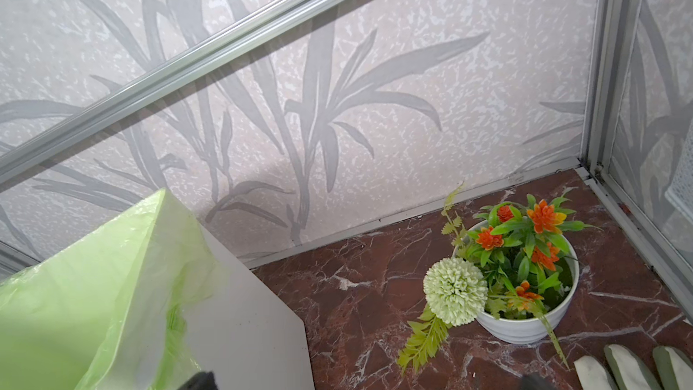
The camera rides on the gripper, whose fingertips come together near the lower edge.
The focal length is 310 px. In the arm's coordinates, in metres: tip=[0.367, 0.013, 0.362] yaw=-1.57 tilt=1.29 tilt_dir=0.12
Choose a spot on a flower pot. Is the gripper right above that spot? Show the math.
Flower pot: at (525, 328)
Where the gripper would land: below the image
Gap right in the image: about 0.081 m
Gap up in the image: about 0.115 m
Image right, in the arm's axes = (cos(yaw), sin(yaw)) = (cos(-1.57), sin(-1.57)) = (0.001, -1.000)
Image up, in the arm's axes = (-sin(yaw), cos(yaw)) = (1.000, 0.001)
Move = gap right * image right + gap up * image up = 0.081 * (0.001, -1.000) + 0.115 * (1.000, 0.001) = (0.115, -0.081) m
Goal = tip + move = (0.367, 0.013) + (0.115, -0.081) = (0.482, -0.068) m
Length of the move = sqrt(0.115^2 + (-0.081)^2) = 0.141 m
Lined up (within 0.02 m)? 0.141 >= 0.02, so no
